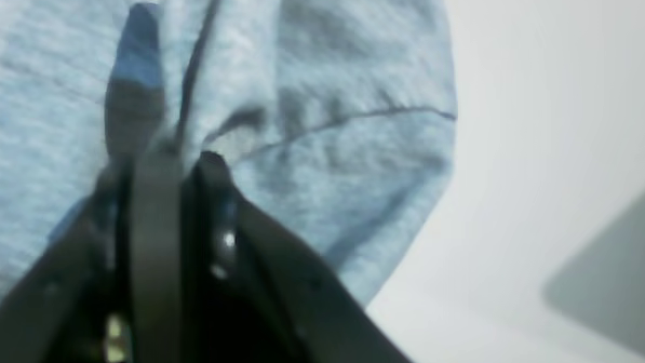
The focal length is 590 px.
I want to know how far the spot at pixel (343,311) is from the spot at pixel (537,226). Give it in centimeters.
The distance is about 22.8 centimeters.
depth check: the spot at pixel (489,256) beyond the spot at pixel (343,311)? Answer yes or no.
Yes
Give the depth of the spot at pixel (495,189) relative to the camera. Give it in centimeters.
Estimated at 27.2 centimeters.
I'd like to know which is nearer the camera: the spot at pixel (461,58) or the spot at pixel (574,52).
Should be the spot at pixel (461,58).
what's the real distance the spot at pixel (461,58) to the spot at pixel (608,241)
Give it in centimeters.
approx 12.6 centimeters
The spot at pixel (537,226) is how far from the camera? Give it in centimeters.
It's 28.7 centimeters away.
